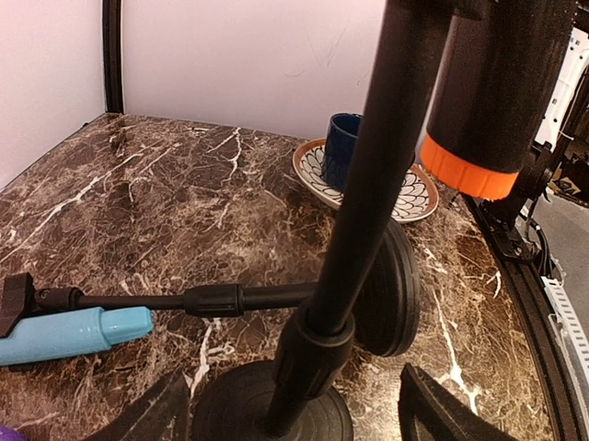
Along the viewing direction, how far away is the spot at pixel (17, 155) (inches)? about 14.6 inches
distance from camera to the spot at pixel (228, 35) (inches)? about 20.6 inches
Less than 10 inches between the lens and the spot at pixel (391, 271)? yes
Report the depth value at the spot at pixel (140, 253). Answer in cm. about 29.4 centimeters
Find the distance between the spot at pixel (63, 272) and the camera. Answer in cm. about 25.4 centimeters
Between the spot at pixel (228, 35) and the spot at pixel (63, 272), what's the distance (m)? about 0.498 meters
